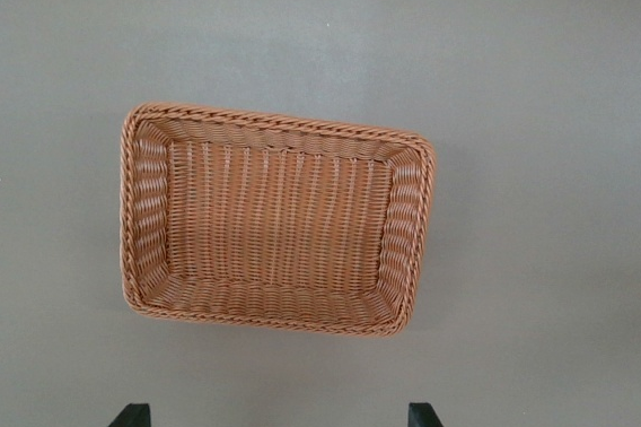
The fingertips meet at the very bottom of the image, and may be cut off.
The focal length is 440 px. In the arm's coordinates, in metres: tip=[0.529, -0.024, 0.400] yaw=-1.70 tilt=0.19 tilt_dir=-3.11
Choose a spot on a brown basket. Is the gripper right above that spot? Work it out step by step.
Brown basket: at (273, 220)
Going straight down, the gripper lands at: (289, 212)
Error right in the image ≈ -0.021 m
Error up in the image ≈ -0.011 m
Image right, in the arm's axes = (cos(yaw), sin(yaw)) = (cos(-1.70), sin(-1.70)) = (-0.129, -0.992)
Image up, in the arm's axes = (-sin(yaw), cos(yaw)) = (0.992, -0.129)
Move = error right × image right + error up × image up = -0.021 × (-0.129, -0.992) + (-0.011) × (0.992, -0.129) = (-0.008, 0.022) m
Target = tip + move = (0.529, -0.024) + (-0.008, 0.022) = (0.521, -0.002) m
Distance to move = √((-0.008)² + 0.022²) = 0.023 m
Lined up (within 0.02 m)? 0.023 ≥ 0.02, so no
